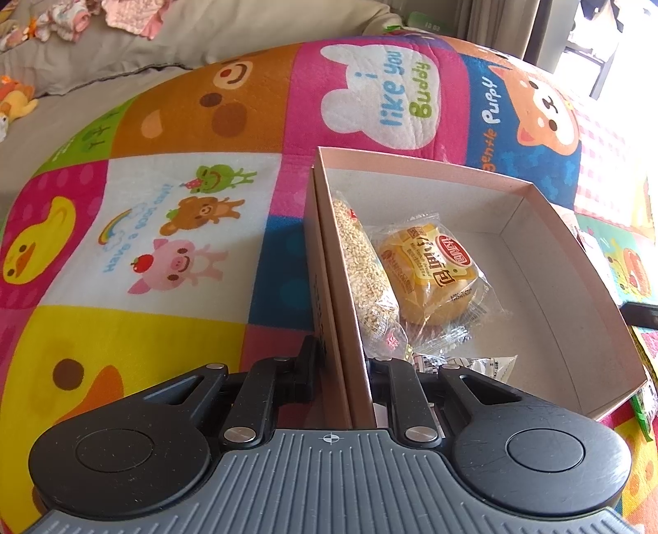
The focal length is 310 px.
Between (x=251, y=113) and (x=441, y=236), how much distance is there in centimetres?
22.0

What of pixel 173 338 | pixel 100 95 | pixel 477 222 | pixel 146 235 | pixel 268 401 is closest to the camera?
pixel 268 401

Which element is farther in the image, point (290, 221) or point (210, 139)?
point (210, 139)

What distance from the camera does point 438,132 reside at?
0.967 feet

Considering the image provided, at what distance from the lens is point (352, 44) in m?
0.291

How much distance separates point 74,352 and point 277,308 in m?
0.141

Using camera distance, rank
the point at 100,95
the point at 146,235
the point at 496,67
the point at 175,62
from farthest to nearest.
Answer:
the point at 175,62
the point at 100,95
the point at 496,67
the point at 146,235

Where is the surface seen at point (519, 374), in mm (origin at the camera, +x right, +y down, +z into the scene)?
(124, 67, 165)

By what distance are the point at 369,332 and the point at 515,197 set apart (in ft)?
0.625

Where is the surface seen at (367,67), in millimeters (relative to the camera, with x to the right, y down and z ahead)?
(40, -220, 276)

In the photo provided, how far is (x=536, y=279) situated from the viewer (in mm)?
211

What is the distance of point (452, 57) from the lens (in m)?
0.290

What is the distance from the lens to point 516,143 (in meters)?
0.301

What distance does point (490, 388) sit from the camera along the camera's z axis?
0.248 ft

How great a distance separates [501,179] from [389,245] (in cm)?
11.9

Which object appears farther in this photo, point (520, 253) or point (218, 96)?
point (218, 96)

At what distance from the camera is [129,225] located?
23.0 centimetres

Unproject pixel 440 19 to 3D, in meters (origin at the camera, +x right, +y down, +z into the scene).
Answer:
(0.335, -0.765, 0.650)

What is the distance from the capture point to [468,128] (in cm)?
29.4

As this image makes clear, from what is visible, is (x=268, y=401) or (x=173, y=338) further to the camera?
(x=173, y=338)

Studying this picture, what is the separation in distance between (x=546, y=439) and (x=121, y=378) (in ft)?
0.615

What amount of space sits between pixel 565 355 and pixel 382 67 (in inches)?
12.76

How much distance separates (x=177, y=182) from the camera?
0.899 ft
